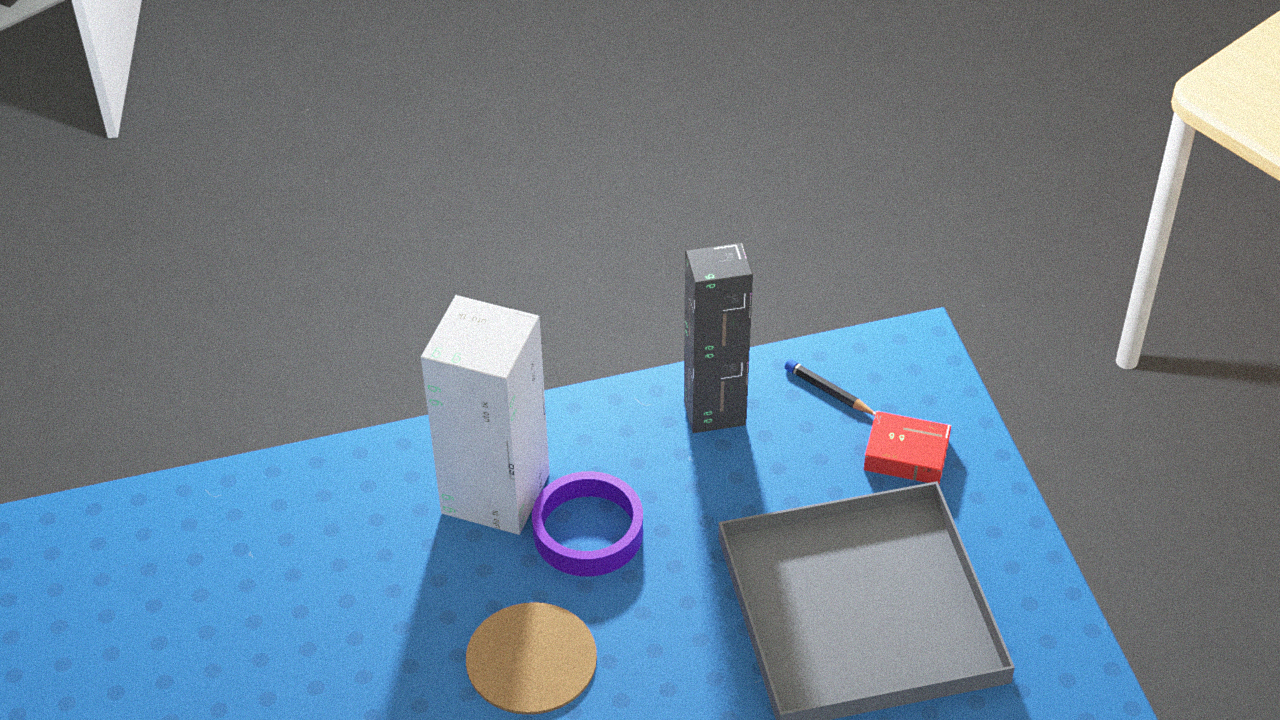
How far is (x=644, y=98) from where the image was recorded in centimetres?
311.4

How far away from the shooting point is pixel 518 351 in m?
1.604

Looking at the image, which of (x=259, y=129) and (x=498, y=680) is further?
(x=259, y=129)

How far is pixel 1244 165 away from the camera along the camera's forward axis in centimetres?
300.1

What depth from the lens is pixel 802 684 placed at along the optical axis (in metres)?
1.624

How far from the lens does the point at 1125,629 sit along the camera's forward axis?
2455 millimetres

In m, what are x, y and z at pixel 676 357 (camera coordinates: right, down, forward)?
(0.049, -0.003, 2.757)

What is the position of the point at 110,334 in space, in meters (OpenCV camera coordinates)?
(-0.714, -0.034, 2.795)

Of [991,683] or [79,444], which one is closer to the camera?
[991,683]

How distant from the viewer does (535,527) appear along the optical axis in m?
1.705

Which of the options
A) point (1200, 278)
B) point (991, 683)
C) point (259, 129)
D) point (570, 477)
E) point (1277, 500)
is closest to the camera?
point (991, 683)

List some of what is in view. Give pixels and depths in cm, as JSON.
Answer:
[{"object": "tray", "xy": [863, 604], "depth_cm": 167.5}, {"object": "coaster", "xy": [531, 658], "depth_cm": 164.2}]

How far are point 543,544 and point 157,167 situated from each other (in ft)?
5.005

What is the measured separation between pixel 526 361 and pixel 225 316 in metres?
1.282

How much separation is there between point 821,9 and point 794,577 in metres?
1.729

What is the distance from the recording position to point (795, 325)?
9.168 ft

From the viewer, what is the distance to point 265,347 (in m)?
2.776

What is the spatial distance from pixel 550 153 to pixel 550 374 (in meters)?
0.436
